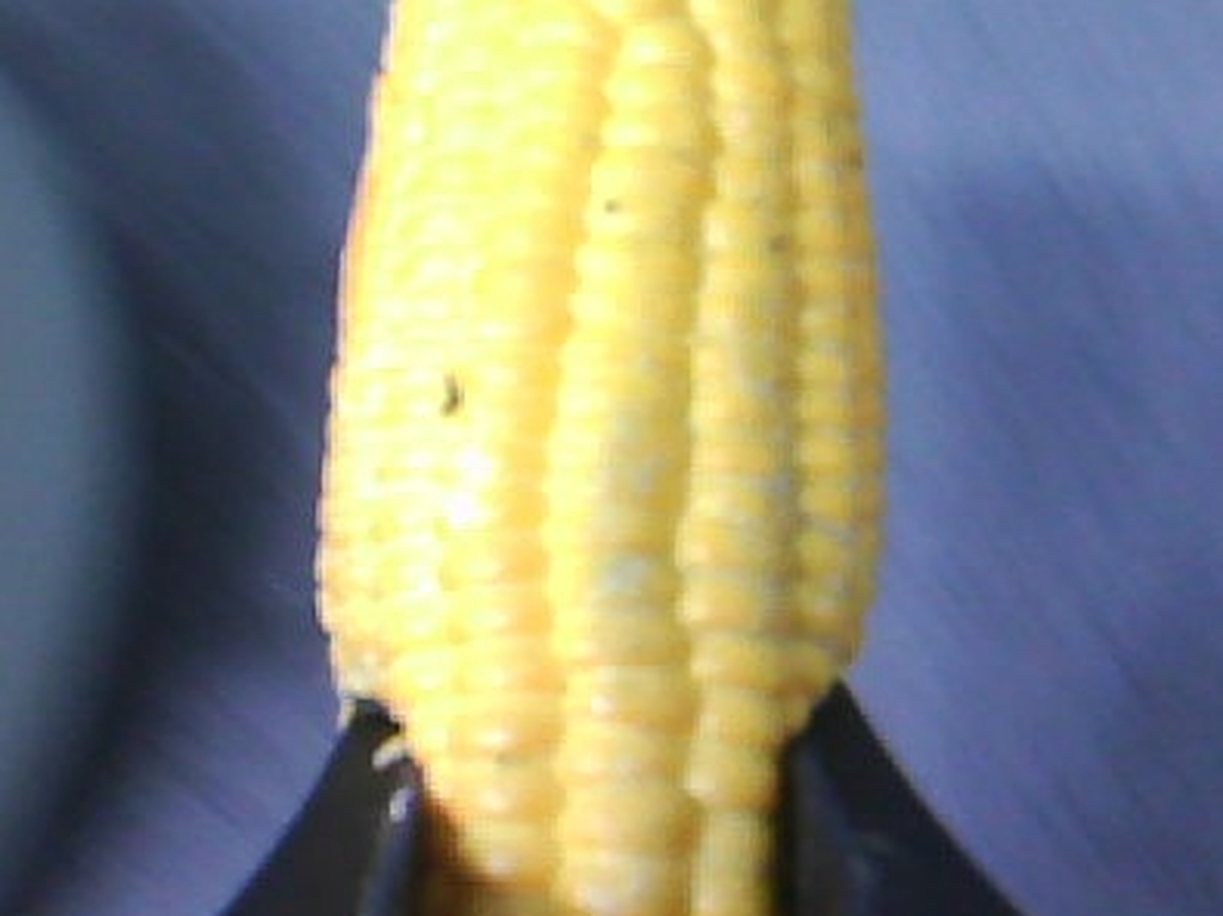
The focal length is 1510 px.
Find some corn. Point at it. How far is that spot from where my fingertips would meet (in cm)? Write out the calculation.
Where the fingertips would meet: pixel (563, 796), depth ≈ 11.7 cm
Corn: pixel (599, 487), depth ≈ 8.9 cm
Ahead = object depth - fingertip depth = 8.9 - 11.7 = -2.8 cm
Right of the fingertips ≈ 0.2 cm
Down from the fingertips ≈ -2.6 cm
Straight-line distance = sqrt(ahead^2 + right^2 + down^2) = sqrt((-2.8)^2 + 0.2^2 + (-2.6)^2) = 3.8 cm
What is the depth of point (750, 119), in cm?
9.9
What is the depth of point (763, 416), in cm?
9.3
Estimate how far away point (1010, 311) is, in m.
0.281
